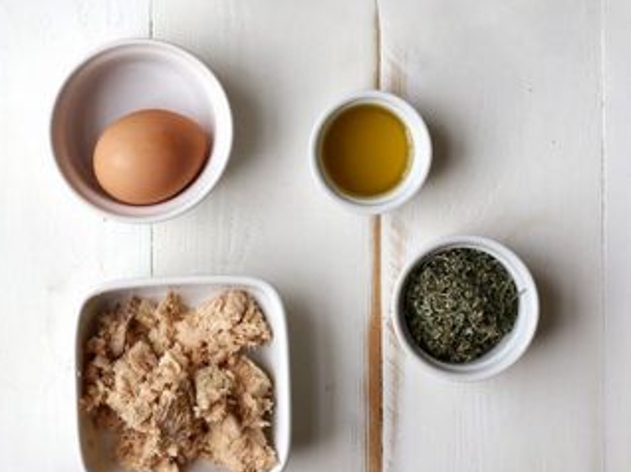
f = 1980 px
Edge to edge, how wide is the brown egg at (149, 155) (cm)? around 4.4 centimeters
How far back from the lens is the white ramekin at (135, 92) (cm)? around 99.6 centimeters
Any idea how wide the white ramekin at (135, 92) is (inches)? around 3.6 inches
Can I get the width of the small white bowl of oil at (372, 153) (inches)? around 2.3 inches
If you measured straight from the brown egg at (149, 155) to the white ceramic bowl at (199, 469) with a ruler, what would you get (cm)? around 16.0 centimeters
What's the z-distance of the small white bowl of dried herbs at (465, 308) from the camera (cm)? around 97.7 centimeters
